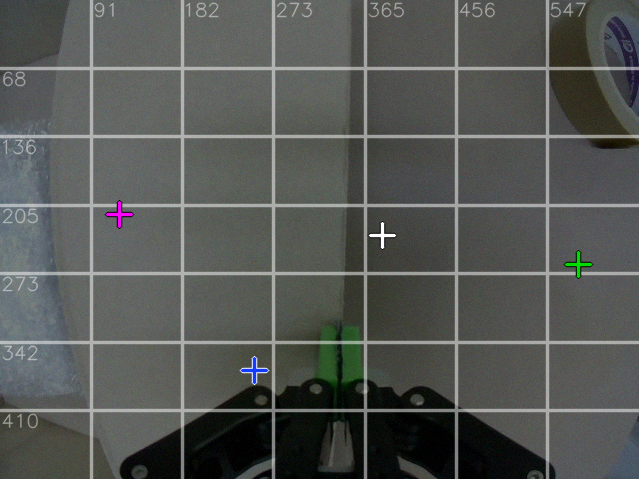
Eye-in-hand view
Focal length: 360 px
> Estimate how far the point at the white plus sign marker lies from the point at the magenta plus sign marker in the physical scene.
0.153 meters
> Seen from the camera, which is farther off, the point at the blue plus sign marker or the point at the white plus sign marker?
The point at the white plus sign marker
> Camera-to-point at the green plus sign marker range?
0.219 meters
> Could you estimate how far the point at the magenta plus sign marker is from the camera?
0.118 meters
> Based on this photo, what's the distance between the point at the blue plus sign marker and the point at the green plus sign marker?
0.239 meters
